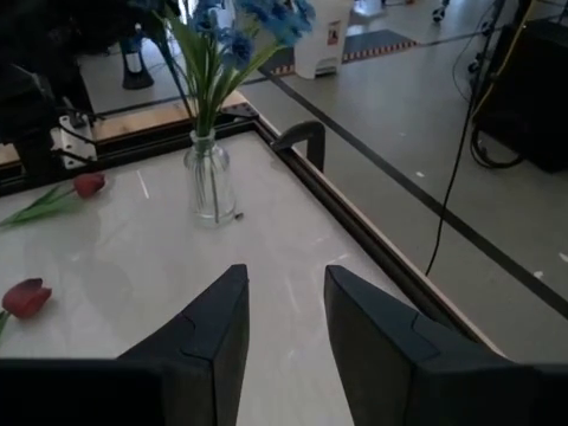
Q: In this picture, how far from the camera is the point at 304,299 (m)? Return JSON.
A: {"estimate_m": 0.439}
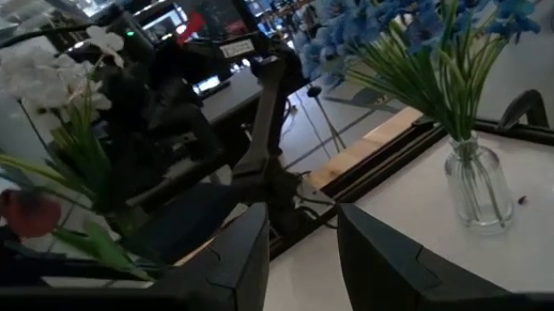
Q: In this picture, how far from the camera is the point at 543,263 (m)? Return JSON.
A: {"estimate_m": 0.369}
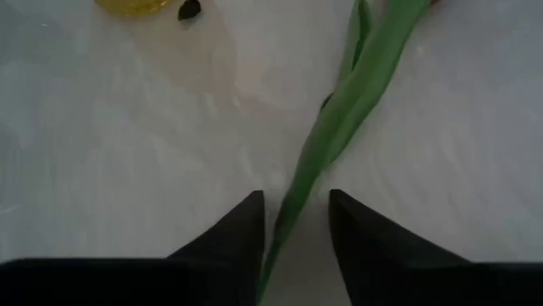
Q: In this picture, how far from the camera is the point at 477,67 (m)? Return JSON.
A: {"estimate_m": 0.100}
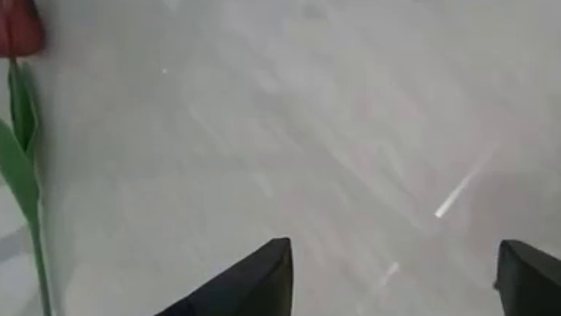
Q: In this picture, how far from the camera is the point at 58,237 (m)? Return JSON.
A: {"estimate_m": 0.344}
